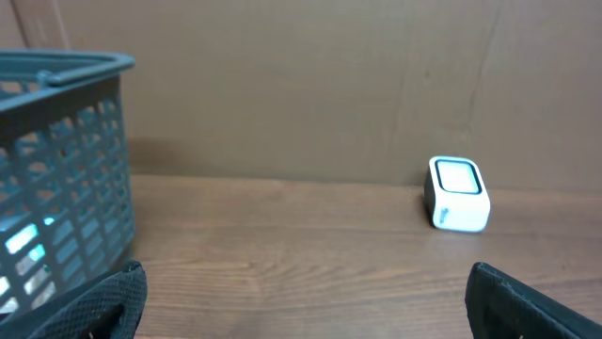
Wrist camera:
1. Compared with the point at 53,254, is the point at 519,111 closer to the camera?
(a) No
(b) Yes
a
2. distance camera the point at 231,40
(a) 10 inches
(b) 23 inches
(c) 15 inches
b
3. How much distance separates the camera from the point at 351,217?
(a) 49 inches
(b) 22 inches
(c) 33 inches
b
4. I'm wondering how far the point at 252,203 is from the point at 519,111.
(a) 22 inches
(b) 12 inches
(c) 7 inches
a
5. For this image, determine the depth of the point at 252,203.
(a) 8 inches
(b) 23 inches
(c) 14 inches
b
